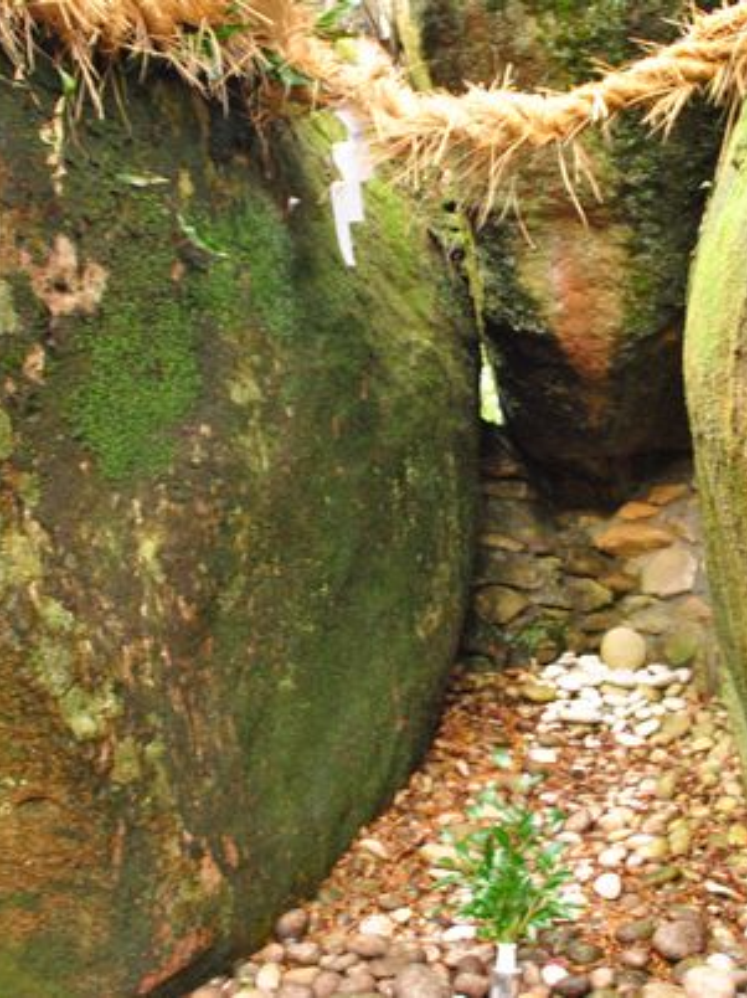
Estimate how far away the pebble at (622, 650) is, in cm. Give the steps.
Edge pixels: (598, 647), (647, 647)
True size ~ 14.8 cm
Apparent size = 647 - 598 = 49 px
Focal length ~ 1040 px
Distance from the camera = focal length * true size / apparent size = 1040 * 14.8 / 49 = 314.1 cm
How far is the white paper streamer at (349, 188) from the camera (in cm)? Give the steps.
Edge pixels: (353, 113), (349, 268)
True size ~ 34.8 cm
Apparent size = sqrt((353 - 349)**2 + (268 - 113)**2) = 155 px
Distance from the camera = focal length * true size / apparent size = 1040 * 34.8 / 155 = 233.5 cm
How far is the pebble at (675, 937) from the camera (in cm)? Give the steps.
Edge pixels: (650, 940), (707, 940)
True size ~ 10.3 cm
Apparent size = 707 - 650 = 57 px
Distance from the camera = focal length * true size / apparent size = 1040 * 10.3 / 57 = 187.9 cm
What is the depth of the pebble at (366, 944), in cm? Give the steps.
Edge pixels: (347, 944), (389, 949)
True size ~ 8.0 cm
Apparent size = sqrt((389 - 347)**2 + (949 - 944)**2) = 42 px
Distance from the camera = focal length * true size / apparent size = 1040 * 8.0 / 42 = 198.1 cm
